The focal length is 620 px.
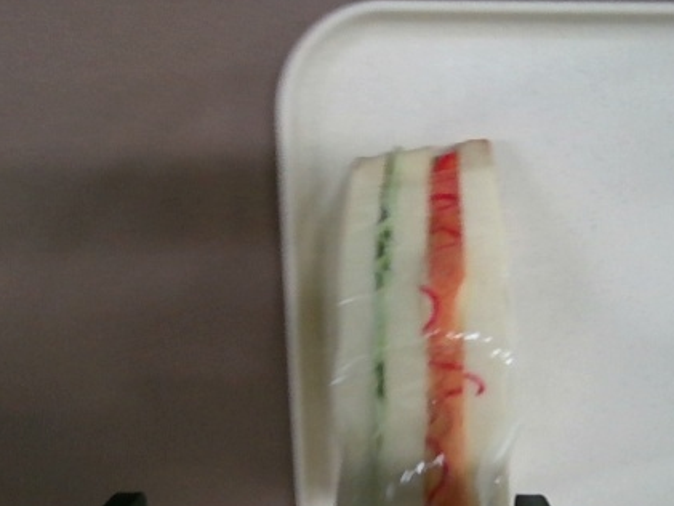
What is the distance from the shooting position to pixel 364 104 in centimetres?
21.3

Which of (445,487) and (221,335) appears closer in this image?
(445,487)

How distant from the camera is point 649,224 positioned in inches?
8.55

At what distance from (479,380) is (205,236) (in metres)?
0.12

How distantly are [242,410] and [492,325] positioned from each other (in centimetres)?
12.7

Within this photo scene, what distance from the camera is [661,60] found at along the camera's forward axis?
20.5 centimetres

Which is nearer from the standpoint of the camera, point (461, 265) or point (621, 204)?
point (461, 265)

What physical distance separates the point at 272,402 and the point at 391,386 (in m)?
0.10

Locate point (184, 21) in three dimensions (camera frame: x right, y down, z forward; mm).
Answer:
(-49, -75, 212)

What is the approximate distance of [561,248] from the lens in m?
0.22

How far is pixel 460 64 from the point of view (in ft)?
0.69

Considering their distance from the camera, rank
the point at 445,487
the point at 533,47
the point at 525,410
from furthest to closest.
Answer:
the point at 525,410 → the point at 533,47 → the point at 445,487

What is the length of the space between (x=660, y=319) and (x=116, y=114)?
20.9 centimetres

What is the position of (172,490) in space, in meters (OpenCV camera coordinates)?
(-0.068, 0.099, 0.255)

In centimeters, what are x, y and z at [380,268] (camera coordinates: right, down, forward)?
(1.2, 0.4, 16.3)

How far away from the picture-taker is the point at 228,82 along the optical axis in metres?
0.22

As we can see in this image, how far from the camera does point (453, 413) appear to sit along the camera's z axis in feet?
0.48

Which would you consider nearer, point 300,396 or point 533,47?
point 533,47

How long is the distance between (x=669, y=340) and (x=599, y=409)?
0.124 ft

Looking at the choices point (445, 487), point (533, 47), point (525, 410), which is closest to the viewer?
point (445, 487)

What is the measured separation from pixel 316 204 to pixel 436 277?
0.07 metres

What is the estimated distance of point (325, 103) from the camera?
213 mm

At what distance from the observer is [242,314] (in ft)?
0.77
